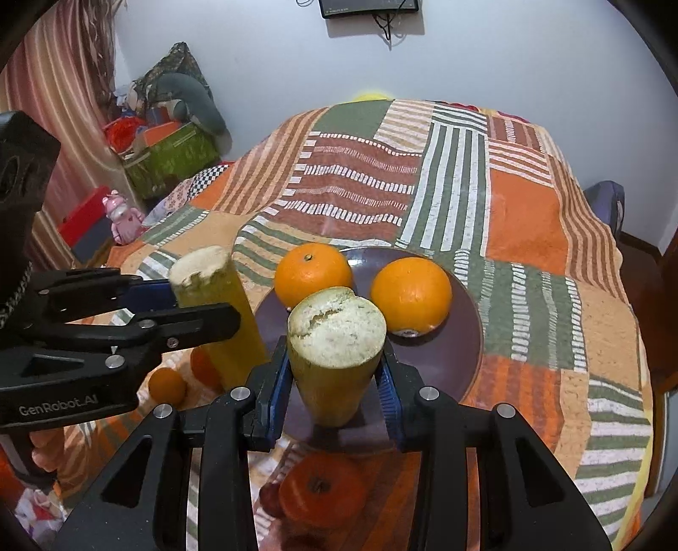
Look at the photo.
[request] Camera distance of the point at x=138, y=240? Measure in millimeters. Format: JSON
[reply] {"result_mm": 333}
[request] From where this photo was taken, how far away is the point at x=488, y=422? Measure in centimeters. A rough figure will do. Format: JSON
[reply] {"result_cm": 6}
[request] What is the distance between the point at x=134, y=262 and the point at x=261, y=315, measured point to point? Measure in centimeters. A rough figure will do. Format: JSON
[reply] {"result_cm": 23}
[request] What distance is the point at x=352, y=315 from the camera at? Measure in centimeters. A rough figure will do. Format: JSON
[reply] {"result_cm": 9}
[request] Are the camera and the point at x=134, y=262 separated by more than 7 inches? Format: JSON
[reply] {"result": true}
